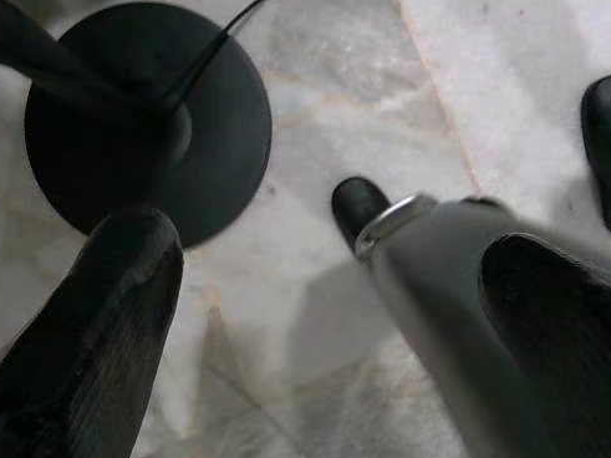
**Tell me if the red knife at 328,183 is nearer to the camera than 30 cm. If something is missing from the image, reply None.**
None

